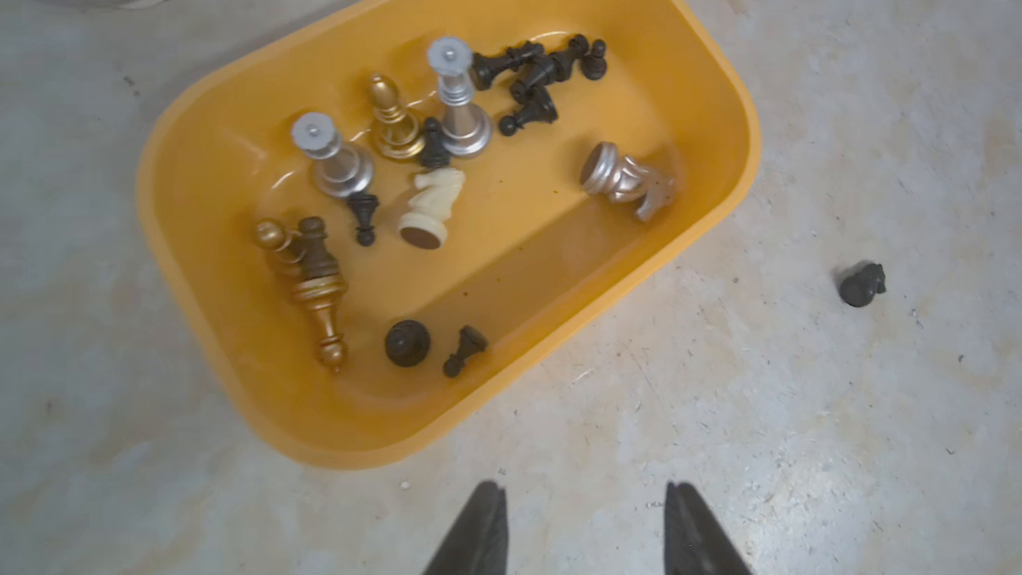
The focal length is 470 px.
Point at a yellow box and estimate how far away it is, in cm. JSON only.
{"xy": [545, 251], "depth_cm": 25.1}
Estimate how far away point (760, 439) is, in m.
0.247
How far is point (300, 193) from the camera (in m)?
0.239
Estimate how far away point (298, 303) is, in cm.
21.5
